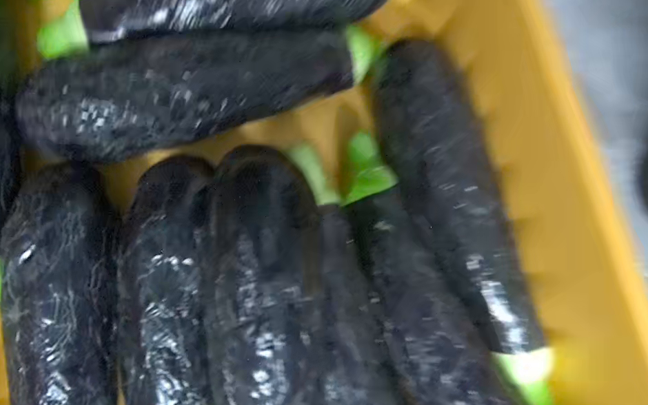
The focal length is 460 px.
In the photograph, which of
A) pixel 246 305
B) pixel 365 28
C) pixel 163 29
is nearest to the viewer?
pixel 246 305

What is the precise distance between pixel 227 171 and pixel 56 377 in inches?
3.46

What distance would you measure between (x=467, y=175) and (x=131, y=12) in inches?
5.94

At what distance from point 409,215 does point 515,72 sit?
0.218 ft

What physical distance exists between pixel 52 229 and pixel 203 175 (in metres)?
0.06

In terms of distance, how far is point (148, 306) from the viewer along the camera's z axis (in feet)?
0.53

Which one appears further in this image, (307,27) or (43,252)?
(307,27)

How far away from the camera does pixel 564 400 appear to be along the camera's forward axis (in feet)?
0.64

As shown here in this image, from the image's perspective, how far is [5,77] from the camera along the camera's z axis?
179mm

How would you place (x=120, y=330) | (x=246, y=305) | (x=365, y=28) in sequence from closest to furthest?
(x=246, y=305)
(x=120, y=330)
(x=365, y=28)

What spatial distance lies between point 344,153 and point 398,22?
70mm

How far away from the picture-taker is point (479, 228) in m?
0.19

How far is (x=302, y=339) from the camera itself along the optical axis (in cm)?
15.0

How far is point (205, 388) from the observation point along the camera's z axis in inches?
6.52

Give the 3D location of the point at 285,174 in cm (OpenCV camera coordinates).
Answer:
(-1.4, -0.9, 16.0)

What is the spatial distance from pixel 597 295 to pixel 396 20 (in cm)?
14.6

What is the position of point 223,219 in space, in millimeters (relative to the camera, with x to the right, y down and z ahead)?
(-34, 5, 153)

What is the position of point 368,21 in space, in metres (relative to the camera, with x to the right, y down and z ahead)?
(0.021, -0.084, 0.228)

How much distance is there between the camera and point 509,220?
0.660ft

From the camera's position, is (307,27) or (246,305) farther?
(307,27)

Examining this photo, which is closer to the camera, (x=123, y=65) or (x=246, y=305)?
(x=246, y=305)

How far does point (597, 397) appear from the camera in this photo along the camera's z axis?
0.18 metres

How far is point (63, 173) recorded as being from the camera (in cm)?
17.4
